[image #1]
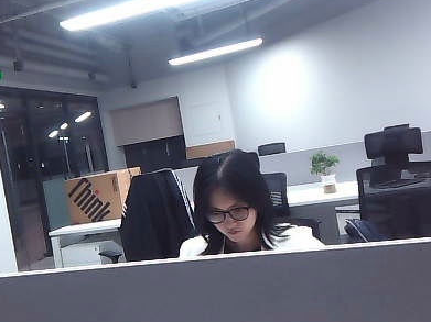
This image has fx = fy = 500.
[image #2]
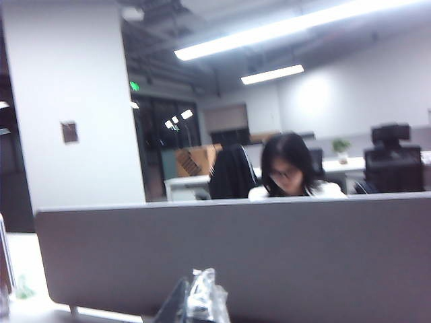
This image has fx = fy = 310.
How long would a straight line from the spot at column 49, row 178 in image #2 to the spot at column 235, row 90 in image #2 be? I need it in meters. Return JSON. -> {"estimate_m": 4.69}
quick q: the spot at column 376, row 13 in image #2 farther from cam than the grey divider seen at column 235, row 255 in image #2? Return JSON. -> {"estimate": true}
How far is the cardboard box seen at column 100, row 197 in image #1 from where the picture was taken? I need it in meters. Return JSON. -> {"estimate_m": 4.36}
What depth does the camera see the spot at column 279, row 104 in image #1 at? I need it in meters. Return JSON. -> {"estimate_m": 6.27}
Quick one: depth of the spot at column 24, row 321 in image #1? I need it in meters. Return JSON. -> {"estimate_m": 0.84}
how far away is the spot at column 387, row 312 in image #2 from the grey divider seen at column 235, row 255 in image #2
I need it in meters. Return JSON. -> {"estimate_m": 0.31}
